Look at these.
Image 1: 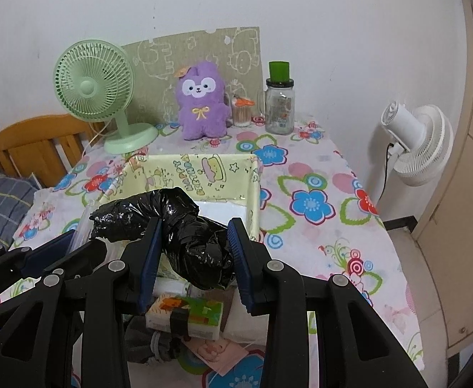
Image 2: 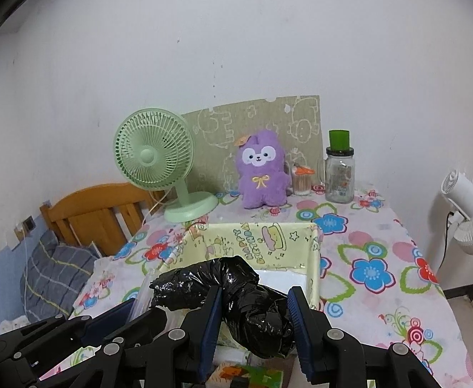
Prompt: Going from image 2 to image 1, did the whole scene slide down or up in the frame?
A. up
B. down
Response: A

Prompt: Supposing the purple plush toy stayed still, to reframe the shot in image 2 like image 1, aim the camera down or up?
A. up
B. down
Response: B

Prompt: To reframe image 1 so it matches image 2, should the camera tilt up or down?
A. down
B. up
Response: B

